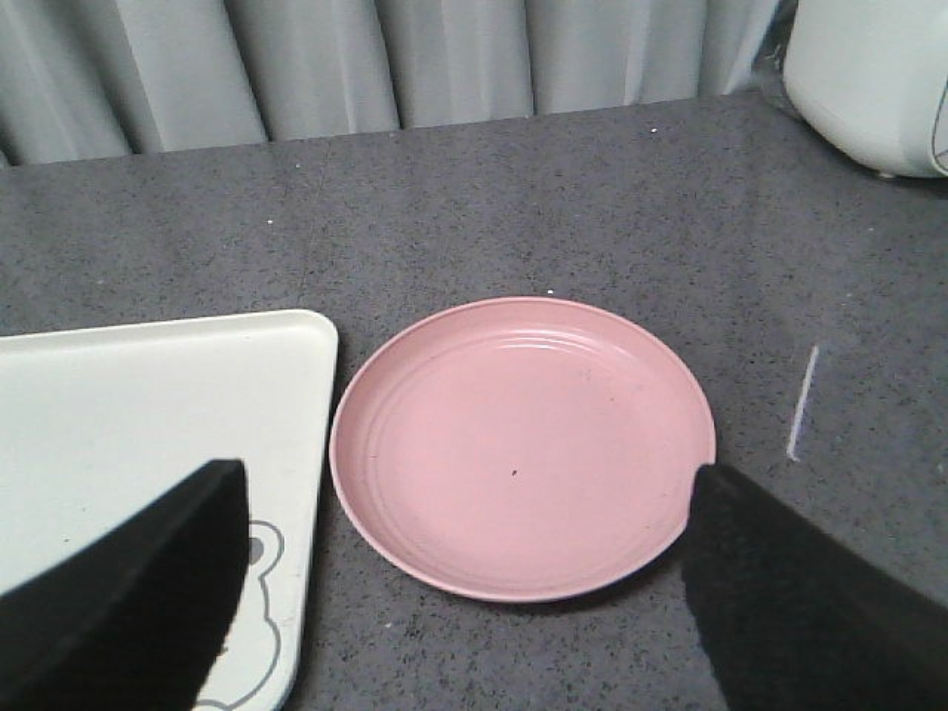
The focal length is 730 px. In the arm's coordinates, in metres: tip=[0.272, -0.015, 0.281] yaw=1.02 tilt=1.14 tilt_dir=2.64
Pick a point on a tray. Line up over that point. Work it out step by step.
Tray: pixel (150, 402)
Where the gripper would land: below the image
Offset right in the image ≈ -0.218 m
Offset up in the image ≈ 0.224 m
Image right, in the arm's axes = (cos(yaw), sin(yaw)) = (cos(1.02), sin(1.02)) = (0.523, 0.852)
Image up, in the arm's axes = (-sin(yaw), cos(yaw)) = (-0.852, 0.523)
Move = offset right × image right + offset up × image up = -0.218 × (0.523, 0.852) + 0.224 × (-0.852, 0.523) = (-0.305, -0.069) m
Goal = tip + move = (0.272, -0.015) + (-0.305, -0.069) = (-0.033, -0.084) m
Length of the move = √((-0.305)² + (-0.069)²) = 0.313 m
Lined up before the move (within 0.02 m)? 0.313 ≥ 0.02, so no
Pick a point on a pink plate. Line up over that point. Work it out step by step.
Pink plate: pixel (519, 446)
Where the gripper would land: below the image
Offset right in the image ≈ 0.007 m
Offset up in the image ≈ 0.176 m
Image right, in the arm's axes = (cos(yaw), sin(yaw)) = (cos(1.02), sin(1.02)) = (0.523, 0.852)
Image up, in the arm's axes = (-sin(yaw), cos(yaw)) = (-0.852, 0.523)
Move = offset right × image right + offset up × image up = 0.007 × (0.523, 0.852) + 0.176 × (-0.852, 0.523) = (-0.146, 0.098) m
Goal = tip + move = (0.272, -0.015) + (-0.146, 0.098) = (0.126, 0.083) m
Length of the move = √((-0.146)² + 0.098²) = 0.176 m
Lined up before the move (within 0.02 m)? 0.176 ≥ 0.02, so no
